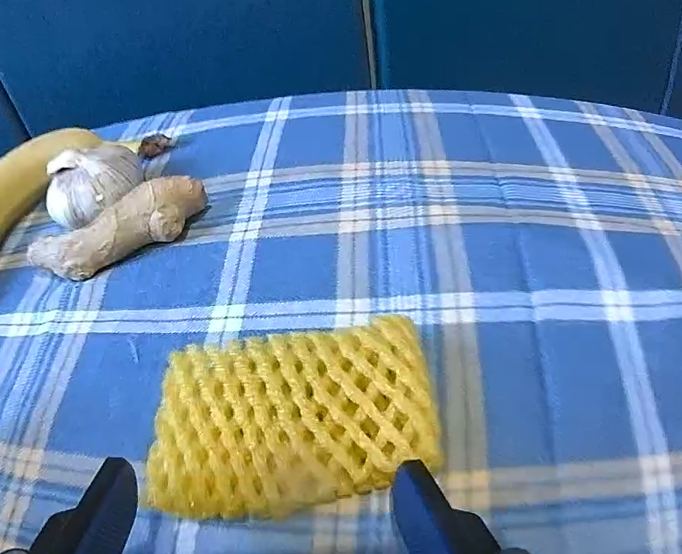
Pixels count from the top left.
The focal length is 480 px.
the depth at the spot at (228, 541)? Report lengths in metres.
Roughly 0.119 m.
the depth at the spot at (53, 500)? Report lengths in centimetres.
Looks like 12.7 cm.
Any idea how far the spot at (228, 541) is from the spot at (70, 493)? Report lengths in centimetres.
It's about 6.0 cm.
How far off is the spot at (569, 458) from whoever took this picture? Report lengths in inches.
Somewhere near 5.1 in.
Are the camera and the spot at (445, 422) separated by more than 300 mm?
no
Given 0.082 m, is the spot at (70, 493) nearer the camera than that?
no
